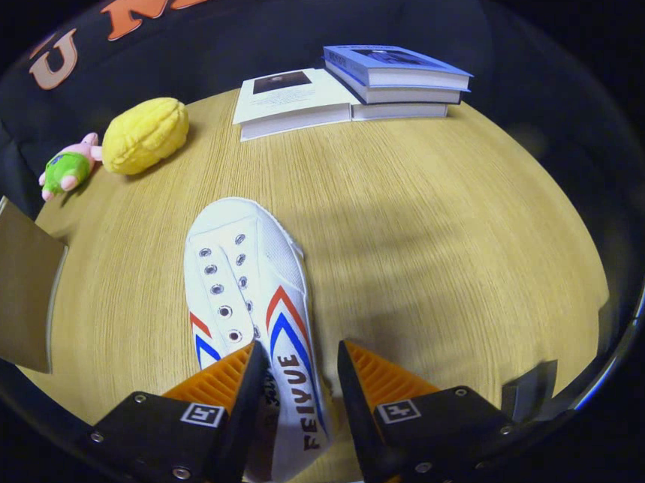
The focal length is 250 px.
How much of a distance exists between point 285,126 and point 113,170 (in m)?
0.28

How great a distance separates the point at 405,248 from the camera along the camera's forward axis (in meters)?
0.20

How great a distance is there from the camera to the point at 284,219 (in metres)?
0.23

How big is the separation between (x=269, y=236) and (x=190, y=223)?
13.1cm

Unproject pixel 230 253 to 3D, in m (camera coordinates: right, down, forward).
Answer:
(-0.062, 0.009, 0.159)

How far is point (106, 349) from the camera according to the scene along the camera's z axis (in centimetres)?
15.4

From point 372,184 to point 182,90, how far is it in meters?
0.65

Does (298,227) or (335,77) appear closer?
(298,227)

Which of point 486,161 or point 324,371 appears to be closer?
point 324,371

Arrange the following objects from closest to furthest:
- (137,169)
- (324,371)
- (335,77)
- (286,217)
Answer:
(324,371), (286,217), (137,169), (335,77)

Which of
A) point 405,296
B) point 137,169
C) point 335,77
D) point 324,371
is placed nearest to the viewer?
point 324,371

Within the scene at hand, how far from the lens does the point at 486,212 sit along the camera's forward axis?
0.21m

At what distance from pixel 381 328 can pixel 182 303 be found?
0.17 m

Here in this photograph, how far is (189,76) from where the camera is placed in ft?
1.47

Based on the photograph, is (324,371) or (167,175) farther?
(167,175)

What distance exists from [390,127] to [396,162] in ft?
0.31

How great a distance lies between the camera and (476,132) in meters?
0.29

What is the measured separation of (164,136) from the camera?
27.1 cm

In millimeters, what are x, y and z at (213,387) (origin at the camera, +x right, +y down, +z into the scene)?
(-47, 75, 83)

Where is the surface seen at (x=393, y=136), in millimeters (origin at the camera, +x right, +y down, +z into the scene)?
(97, -158, 289)

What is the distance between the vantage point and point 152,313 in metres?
0.18

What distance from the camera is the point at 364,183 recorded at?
0.801 feet

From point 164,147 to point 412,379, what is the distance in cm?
41.0
